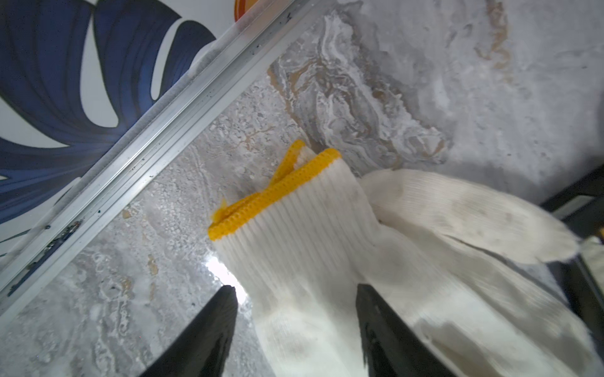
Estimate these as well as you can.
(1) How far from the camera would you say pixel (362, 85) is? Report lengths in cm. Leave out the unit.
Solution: 12.8
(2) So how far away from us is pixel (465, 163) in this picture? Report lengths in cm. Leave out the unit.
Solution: 12.7
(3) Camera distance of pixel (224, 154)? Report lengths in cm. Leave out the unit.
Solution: 12.9
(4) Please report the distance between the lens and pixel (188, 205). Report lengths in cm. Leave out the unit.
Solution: 13.0
